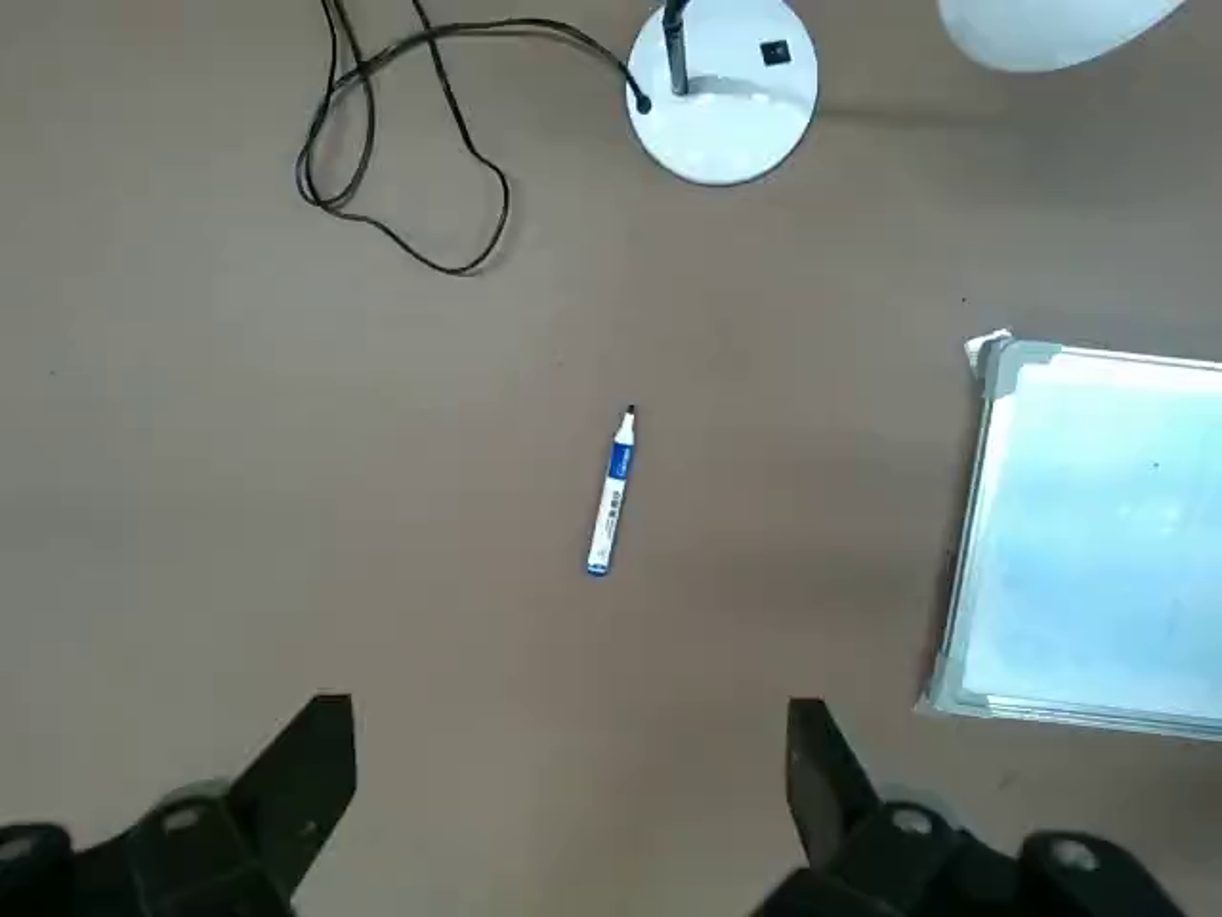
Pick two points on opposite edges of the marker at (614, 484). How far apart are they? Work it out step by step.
Actual size ≈ 13.6 cm
Endpoints: (595, 575), (631, 405)
Apparent size = √((631 - 595)² + (575 - 405)²) = 174 px
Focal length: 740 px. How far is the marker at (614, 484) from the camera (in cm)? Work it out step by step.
Depth = focal length × actual size / apparent size = 740 × 13.6 / 174 = 57.8 cm
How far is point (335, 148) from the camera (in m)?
0.563
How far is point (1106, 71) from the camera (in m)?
0.535
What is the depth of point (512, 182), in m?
0.561
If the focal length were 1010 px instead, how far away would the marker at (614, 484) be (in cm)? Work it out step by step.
Depth = focal length × actual size / apparent size = 1010 × 13.6 / 174 = 78.9 cm
